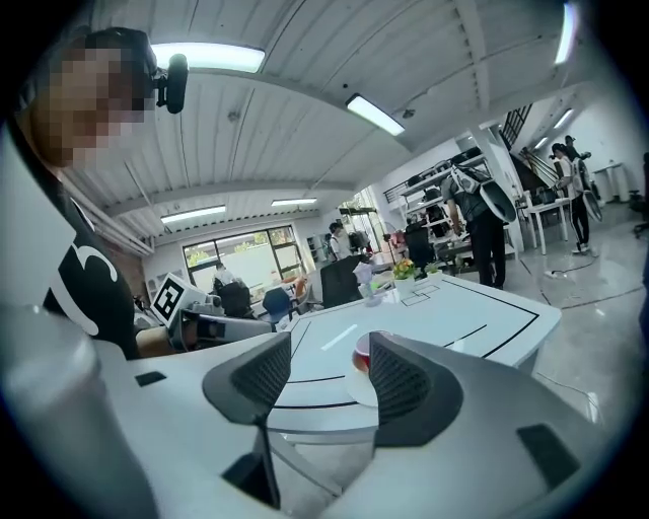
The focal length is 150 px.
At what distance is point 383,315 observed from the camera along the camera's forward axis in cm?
50.7

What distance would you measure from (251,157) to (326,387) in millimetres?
2800

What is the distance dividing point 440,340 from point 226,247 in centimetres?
448.8

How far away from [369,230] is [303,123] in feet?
11.054

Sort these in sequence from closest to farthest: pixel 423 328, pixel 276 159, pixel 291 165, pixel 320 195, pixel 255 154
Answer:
1. pixel 423 328
2. pixel 255 154
3. pixel 276 159
4. pixel 291 165
5. pixel 320 195

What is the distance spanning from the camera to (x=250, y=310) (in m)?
2.007

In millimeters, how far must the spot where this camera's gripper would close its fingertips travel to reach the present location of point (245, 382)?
59

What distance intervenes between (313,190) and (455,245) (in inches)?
120.15

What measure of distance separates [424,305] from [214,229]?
4535 mm

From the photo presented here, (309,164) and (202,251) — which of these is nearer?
(309,164)

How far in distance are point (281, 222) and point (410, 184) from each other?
3538mm

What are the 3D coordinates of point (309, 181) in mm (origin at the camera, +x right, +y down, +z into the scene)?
(-353, -1850, 3396)

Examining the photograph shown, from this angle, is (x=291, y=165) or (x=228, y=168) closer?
(x=228, y=168)

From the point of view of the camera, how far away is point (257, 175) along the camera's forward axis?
2.505m

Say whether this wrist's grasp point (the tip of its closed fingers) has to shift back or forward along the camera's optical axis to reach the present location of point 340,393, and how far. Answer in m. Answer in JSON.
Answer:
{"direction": "forward", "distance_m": 0.135}

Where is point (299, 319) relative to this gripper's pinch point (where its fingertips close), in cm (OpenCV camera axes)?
(-12.0, 25.2, 63.9)

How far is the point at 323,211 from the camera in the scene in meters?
4.571

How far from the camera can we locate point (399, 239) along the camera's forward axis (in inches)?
152.10

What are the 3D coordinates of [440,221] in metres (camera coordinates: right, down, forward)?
(2.367, -0.788, 2.655)

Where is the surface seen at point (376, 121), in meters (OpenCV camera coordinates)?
(0.675, -1.807, 1.533)

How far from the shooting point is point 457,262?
175.3cm

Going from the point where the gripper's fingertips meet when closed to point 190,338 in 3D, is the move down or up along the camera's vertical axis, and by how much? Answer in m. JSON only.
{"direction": "down", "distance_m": 0.049}

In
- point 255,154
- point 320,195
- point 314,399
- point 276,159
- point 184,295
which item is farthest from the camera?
point 320,195

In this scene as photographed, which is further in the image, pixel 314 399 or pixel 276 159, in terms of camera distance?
pixel 276 159

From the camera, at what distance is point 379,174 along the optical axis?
349.2cm

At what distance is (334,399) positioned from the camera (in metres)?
0.230

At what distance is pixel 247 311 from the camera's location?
6.598ft
